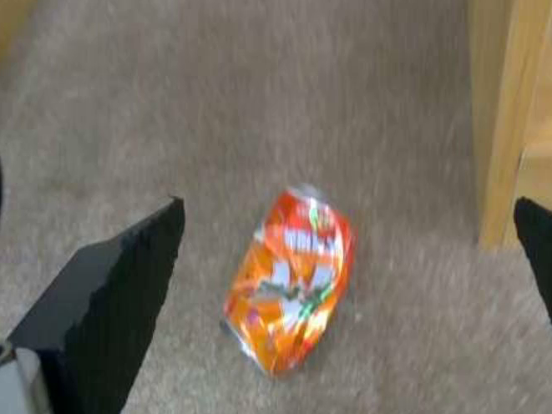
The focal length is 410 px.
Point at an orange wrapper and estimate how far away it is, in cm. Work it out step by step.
Location: (289, 285)
Edges: (244, 258), (336, 303)
Span in the image = √((336 - 244)² + (303 - 258)²) = 102 px
Real span ≈ 8.2 cm
Distance from the camera = focal length · real span / span in the image = 410 · 8.2 / 102 = 33.0 cm
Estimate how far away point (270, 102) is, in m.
0.466
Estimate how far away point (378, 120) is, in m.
0.416
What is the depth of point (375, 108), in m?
0.425
